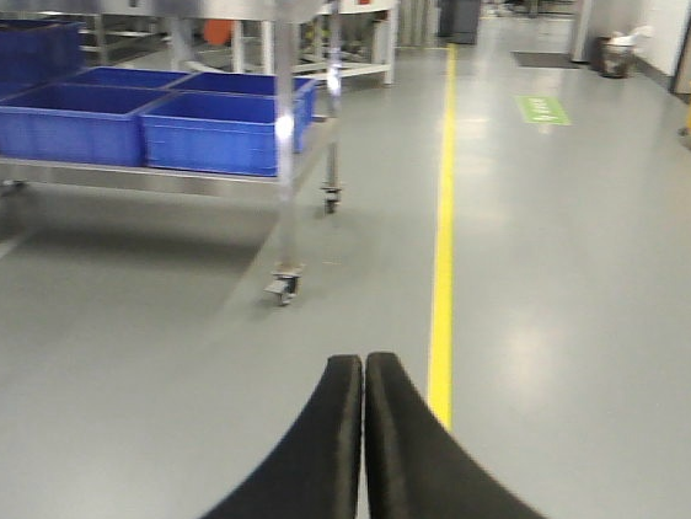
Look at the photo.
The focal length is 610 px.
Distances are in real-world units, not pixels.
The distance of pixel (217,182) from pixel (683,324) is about 5ft.
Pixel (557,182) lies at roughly 10ft from the camera.
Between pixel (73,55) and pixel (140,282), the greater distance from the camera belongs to pixel (73,55).
